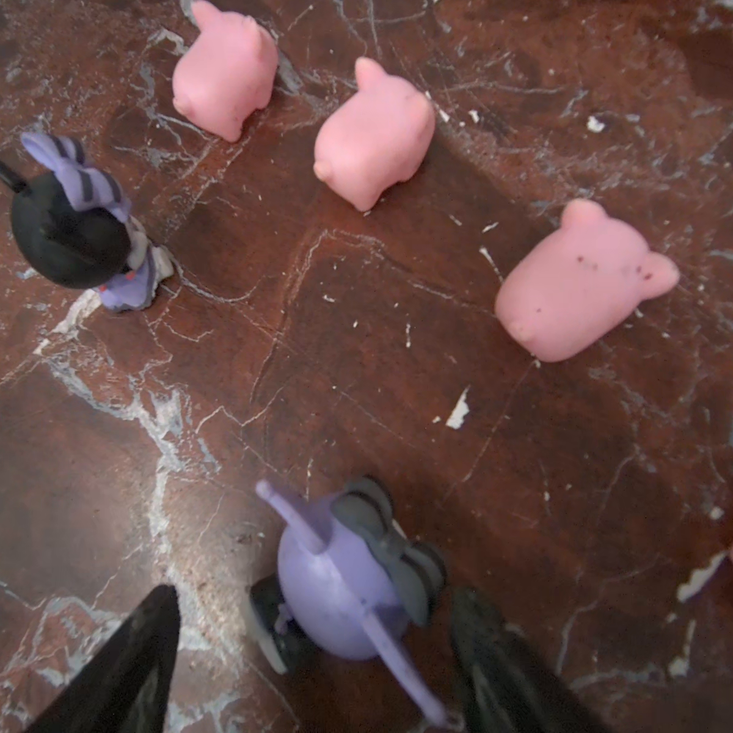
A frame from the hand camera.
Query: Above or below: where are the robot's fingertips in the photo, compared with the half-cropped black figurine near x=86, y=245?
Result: Below
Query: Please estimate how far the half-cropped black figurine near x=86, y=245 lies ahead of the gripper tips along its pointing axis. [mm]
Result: 60 millimetres
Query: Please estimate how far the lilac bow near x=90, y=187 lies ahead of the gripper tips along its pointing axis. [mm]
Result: 60 millimetres
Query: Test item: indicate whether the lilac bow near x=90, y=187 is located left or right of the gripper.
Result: Left
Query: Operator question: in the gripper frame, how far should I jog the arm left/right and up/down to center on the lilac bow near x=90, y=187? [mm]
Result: Left: 62 millimetres, up: 79 millimetres
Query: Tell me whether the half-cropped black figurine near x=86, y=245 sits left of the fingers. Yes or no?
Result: Yes
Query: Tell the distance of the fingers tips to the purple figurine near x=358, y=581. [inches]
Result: 0.5 inches
